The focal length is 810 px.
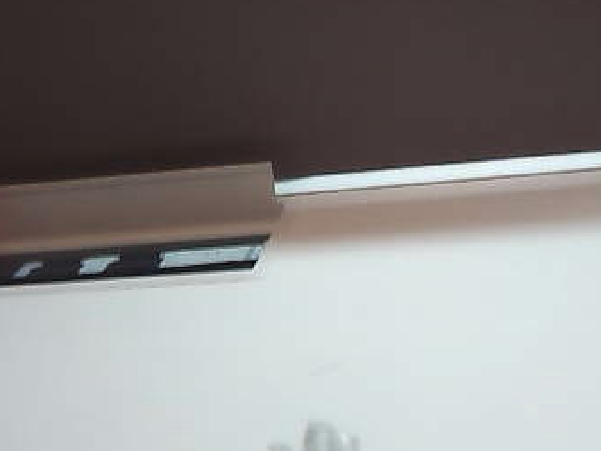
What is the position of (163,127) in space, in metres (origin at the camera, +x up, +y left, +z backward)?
(0.092, 0.128, -0.774)

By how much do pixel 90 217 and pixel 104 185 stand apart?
0.037 meters

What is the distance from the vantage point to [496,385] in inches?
19.31

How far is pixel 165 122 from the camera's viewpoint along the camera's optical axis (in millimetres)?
771

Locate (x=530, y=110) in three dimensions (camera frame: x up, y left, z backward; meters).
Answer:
(0.100, -0.199, -0.686)

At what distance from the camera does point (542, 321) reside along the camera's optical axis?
536 mm

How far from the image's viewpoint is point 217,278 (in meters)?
0.680

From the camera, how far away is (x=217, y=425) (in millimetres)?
514

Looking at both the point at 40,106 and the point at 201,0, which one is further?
the point at 40,106

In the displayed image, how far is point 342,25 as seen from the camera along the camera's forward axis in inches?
26.96

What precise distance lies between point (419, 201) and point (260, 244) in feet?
0.487

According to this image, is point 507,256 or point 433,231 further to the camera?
point 433,231

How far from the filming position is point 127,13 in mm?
722

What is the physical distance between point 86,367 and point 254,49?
29.8cm

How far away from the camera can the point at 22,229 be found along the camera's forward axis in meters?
0.816

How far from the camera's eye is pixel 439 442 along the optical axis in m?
0.458

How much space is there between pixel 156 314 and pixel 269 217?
0.154 m

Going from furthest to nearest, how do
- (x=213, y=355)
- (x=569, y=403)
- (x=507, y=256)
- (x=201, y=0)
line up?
(x=201, y=0) > (x=507, y=256) > (x=213, y=355) > (x=569, y=403)

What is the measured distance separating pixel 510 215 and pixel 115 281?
1.108ft

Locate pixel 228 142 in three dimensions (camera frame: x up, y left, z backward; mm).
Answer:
(78, 68, -768)

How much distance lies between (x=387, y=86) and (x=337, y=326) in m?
0.234

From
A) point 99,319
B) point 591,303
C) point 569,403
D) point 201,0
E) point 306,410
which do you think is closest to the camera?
point 569,403

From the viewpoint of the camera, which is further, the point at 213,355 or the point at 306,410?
the point at 213,355
